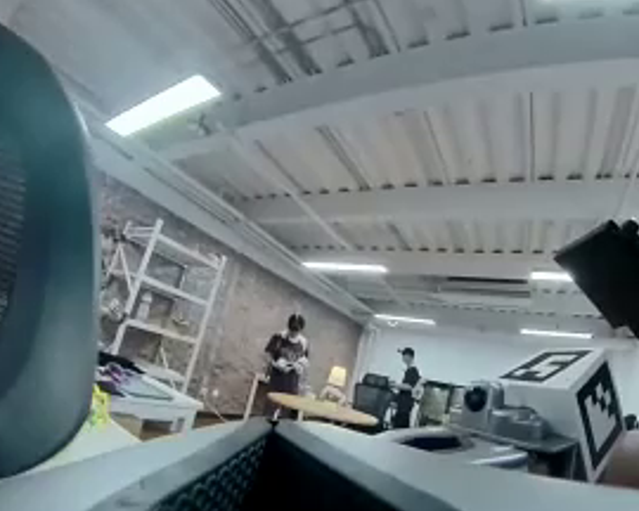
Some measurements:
The surface at (131, 83) lies at a distance from the surface at (441, 13) of about 2.55 m.
The z-distance from the camera to the surface at (131, 83) is 2.72 m.
In this image, the depth of the surface at (441, 13) is roughly 1.73 m.
In this image, the depth of the surface at (41, 46) is roughly 2.27 m.
